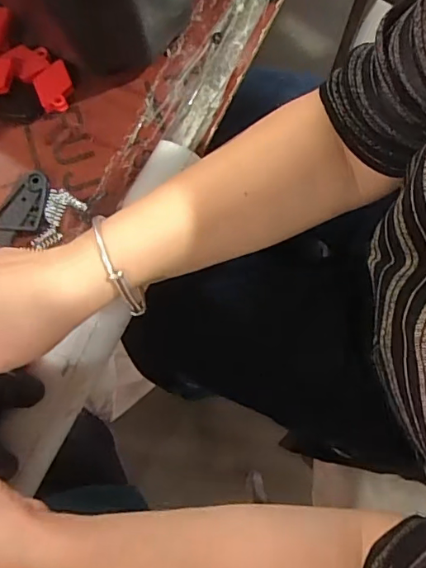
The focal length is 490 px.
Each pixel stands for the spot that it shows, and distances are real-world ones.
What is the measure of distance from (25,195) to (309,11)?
3.693ft

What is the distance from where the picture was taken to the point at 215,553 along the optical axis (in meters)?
0.273

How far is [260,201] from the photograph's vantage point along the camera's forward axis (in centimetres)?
30.5

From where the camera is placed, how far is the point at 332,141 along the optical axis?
0.304 m

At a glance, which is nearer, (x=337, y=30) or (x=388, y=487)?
(x=388, y=487)

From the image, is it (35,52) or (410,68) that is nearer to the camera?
(410,68)

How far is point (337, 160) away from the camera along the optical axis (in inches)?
12.10

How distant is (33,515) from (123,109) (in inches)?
12.07

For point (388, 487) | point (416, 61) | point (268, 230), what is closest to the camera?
point (416, 61)

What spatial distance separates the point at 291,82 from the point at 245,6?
13.0cm

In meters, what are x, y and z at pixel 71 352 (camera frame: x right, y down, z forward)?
(-0.103, 0.049, 0.367)

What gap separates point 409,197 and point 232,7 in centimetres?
27.0

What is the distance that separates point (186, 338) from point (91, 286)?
0.916 feet

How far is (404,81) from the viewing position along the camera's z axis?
252 millimetres

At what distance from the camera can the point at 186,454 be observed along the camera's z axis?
106.1 centimetres

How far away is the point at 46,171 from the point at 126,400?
523 mm

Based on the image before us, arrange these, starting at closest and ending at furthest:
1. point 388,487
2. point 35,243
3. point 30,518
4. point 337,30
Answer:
point 30,518 < point 35,243 < point 388,487 < point 337,30

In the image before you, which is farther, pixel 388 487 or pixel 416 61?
pixel 388 487

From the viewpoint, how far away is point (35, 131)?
0.412 m

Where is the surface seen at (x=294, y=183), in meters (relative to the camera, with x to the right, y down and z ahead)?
(0.052, -0.064, 0.306)

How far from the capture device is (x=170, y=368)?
0.564 m

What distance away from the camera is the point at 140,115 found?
41.3cm

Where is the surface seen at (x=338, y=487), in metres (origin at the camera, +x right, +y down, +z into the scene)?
(0.160, 0.255, 0.629)
